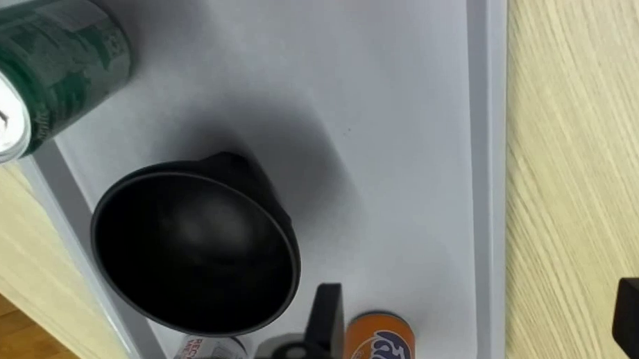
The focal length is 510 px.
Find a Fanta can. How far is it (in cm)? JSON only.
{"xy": [381, 340], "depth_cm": 37.0}
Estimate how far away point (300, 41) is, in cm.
28.8
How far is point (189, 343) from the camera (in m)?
0.401
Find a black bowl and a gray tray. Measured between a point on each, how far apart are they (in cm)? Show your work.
Black bowl: pixel (196, 250), depth ≈ 34.8 cm
Gray tray: pixel (353, 87), depth ≈ 30.2 cm
Offset in the image plane ≈ 14.8 cm
Depth offset = 34.8 − 30.2 = 4.6 cm
Total distance = √(offset in the image plane² + depth offset²) = √(14.8² + 4.6²) = 15.5 cm
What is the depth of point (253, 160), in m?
0.330
